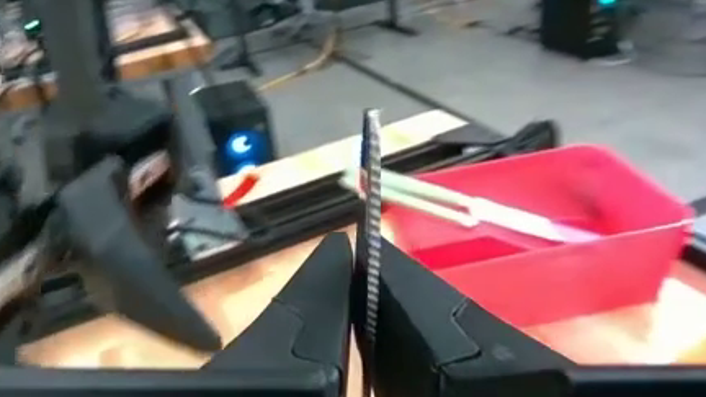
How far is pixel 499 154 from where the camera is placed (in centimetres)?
53.6

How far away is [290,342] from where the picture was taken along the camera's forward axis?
6.5cm

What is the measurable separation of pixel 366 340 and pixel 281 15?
4476 millimetres

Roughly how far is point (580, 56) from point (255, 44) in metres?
2.46

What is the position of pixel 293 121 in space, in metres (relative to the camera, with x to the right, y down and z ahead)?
(-0.336, -0.428, 2.941)

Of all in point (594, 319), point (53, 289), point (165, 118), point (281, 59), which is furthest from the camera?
point (281, 59)

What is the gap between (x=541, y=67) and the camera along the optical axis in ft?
10.47

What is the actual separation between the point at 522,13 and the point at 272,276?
13.755ft

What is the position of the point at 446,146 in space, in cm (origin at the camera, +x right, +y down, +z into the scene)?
(10.0, -5.7, 58.6)

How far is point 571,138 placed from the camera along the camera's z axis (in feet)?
7.83

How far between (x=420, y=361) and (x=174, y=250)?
437 mm

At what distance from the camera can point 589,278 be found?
0.36 metres

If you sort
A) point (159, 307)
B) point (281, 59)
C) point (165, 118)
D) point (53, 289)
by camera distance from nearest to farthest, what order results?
point (159, 307)
point (165, 118)
point (53, 289)
point (281, 59)

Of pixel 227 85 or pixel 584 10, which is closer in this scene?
pixel 227 85

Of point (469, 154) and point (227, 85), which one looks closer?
point (469, 154)

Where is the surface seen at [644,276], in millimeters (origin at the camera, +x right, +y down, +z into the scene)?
(192, 51, 370)

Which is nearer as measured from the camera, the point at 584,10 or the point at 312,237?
the point at 312,237

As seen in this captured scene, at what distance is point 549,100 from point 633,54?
0.79m

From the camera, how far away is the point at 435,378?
0.218 ft

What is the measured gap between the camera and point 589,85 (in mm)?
2848

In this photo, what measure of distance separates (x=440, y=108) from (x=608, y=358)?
101.95 inches

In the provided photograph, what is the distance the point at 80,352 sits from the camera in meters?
0.41

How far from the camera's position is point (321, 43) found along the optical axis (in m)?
4.22
